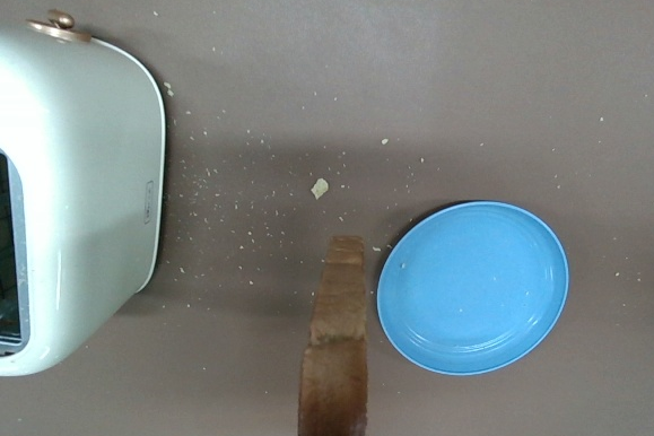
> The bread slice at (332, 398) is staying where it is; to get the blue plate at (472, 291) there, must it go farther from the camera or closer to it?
closer
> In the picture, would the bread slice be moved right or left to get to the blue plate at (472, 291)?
right
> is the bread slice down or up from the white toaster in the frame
down
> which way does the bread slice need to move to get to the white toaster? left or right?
left
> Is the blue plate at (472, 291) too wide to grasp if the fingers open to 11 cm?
yes
